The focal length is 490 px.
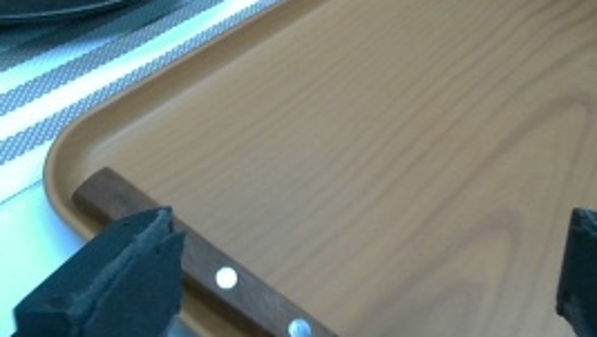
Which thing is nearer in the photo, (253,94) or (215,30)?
(253,94)

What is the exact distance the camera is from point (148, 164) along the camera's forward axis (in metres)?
0.18

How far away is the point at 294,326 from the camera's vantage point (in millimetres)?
136

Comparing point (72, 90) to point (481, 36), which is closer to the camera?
point (72, 90)

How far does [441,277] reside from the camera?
0.539ft

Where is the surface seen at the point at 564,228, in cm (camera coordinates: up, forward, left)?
(-2.4, 18.4, -10.5)

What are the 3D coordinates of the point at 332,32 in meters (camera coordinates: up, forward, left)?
(0.068, 0.248, -0.017)

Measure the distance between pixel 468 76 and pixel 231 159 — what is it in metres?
0.13

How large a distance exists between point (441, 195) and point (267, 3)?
0.475 ft

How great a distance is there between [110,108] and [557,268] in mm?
176

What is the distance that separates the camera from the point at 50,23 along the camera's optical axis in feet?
0.76

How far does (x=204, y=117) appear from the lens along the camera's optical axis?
201 mm

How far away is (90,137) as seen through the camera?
7.17 inches

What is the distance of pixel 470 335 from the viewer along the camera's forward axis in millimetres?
151

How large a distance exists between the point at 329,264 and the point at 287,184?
37 millimetres

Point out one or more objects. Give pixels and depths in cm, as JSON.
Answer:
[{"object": "wood-handled fork", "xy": [260, 309], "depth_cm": 13.9}]

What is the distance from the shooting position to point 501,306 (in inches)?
6.25

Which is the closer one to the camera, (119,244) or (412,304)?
(119,244)
